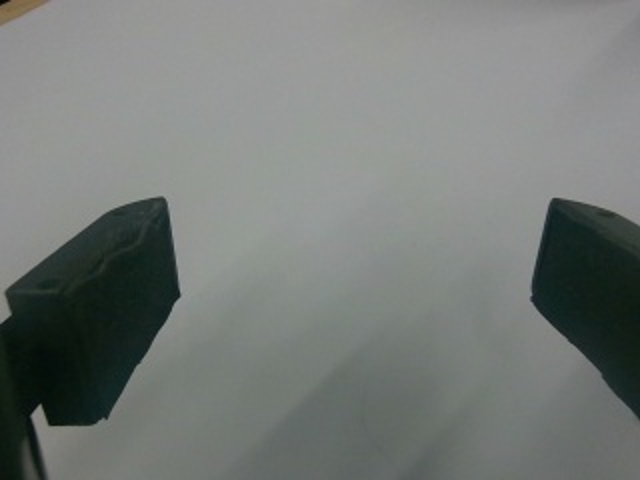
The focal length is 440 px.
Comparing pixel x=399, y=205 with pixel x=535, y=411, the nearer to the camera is pixel x=535, y=411.
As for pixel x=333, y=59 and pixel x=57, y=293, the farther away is pixel x=333, y=59.
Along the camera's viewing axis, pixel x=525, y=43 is 213 mm out.
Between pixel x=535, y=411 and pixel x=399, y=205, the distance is 84 mm.
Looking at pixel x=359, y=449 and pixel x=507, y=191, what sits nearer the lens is pixel x=359, y=449.
